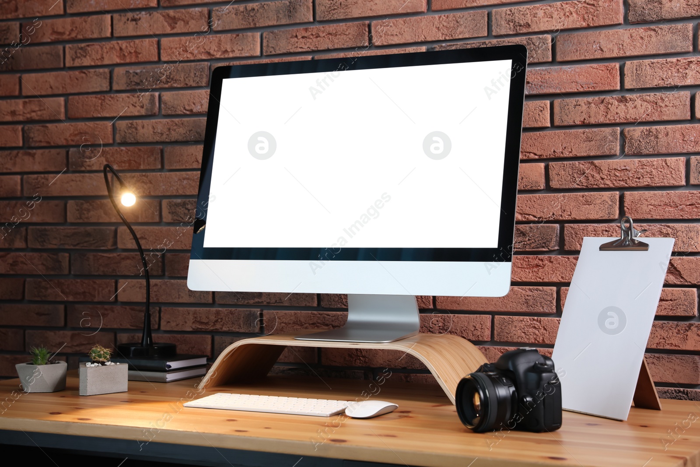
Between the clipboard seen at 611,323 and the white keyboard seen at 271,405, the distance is 2 feet.
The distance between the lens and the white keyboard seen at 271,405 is 5 feet.
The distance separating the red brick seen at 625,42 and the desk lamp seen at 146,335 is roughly 4 feet.
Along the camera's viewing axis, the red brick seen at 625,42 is 6 feet out.
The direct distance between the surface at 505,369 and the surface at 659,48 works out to 3 feet.
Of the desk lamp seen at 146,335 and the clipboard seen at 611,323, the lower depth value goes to the clipboard.
